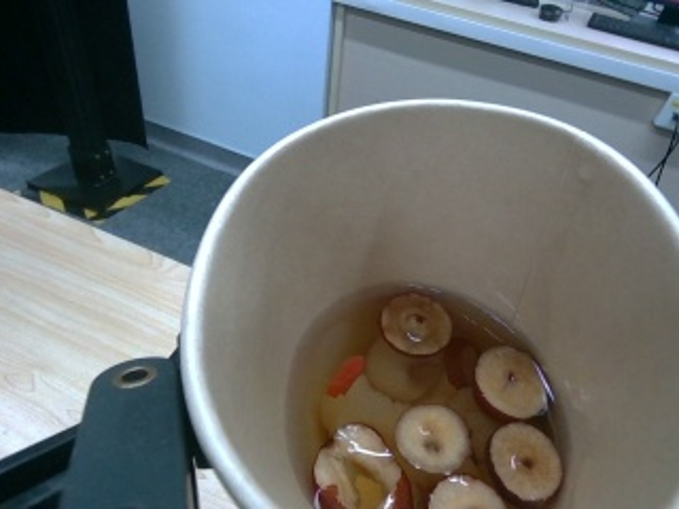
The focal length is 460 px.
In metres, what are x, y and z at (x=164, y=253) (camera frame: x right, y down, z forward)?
(-0.526, -0.003, 1.452)

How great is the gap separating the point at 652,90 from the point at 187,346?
1.340 meters

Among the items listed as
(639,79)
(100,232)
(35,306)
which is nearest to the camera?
(35,306)

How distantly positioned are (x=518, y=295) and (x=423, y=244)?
3.2 centimetres

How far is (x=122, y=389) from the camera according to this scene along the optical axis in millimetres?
69

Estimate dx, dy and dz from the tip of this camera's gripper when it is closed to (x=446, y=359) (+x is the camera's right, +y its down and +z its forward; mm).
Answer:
(12, 24, 20)

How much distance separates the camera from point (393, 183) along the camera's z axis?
11.9 cm

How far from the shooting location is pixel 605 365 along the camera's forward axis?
0.290 ft

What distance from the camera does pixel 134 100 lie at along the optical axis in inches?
60.24

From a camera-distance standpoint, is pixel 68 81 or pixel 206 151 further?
pixel 206 151

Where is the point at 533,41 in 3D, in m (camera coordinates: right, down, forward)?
(0.488, -0.536, 1.111)

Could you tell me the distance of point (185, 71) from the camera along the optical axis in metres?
1.691

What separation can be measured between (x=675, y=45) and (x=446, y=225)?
142.6 centimetres

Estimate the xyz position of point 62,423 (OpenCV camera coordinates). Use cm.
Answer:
(-22.2, 13.7, 39.3)

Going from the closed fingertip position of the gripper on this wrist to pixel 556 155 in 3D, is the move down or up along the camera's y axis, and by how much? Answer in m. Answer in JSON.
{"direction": "up", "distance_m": 0.027}

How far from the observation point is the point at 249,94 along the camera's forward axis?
1.623 m

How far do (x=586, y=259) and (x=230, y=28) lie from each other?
64.57 inches

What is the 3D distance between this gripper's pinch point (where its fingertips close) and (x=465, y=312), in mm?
43

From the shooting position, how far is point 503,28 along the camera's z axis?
44.68 inches

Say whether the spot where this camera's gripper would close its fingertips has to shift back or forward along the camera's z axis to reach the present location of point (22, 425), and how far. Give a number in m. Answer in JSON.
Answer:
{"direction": "forward", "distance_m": 0.278}

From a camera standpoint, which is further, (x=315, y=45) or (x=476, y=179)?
(x=315, y=45)

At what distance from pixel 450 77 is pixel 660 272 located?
4.388ft

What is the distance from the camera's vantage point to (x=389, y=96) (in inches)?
55.48

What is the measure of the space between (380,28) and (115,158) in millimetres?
1113

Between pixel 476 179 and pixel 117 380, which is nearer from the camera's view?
pixel 117 380

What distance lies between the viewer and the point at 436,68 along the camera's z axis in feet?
4.234

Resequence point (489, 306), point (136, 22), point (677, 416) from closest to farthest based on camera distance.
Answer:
point (677, 416), point (489, 306), point (136, 22)
